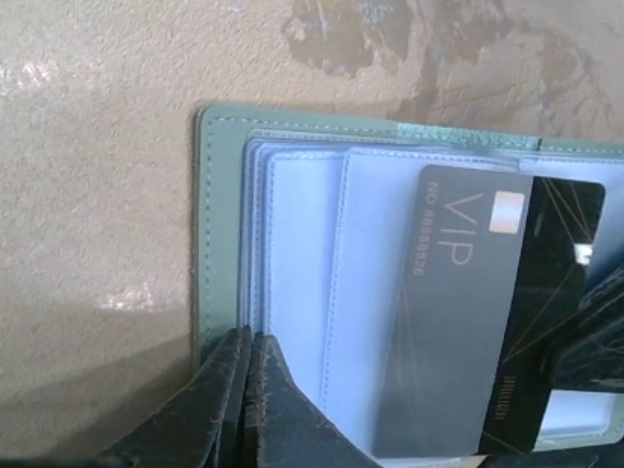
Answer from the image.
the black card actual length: 8.3 cm
